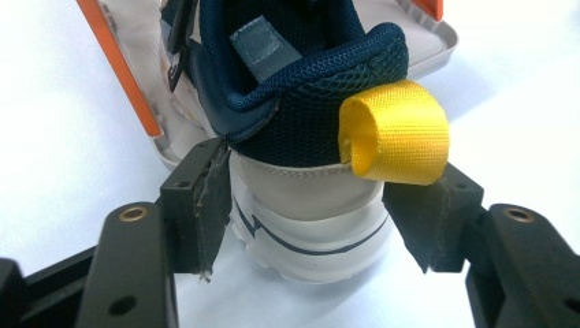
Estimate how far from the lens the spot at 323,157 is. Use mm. 89 mm from the camera.
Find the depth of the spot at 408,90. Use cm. Somewhere near 7.4 cm.
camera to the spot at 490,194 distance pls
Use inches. The depth is 7.1 in.
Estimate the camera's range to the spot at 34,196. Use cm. I'd estimate 16.3 cm.
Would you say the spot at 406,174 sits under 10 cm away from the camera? Yep.
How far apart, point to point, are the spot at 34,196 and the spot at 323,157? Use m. 0.169 m
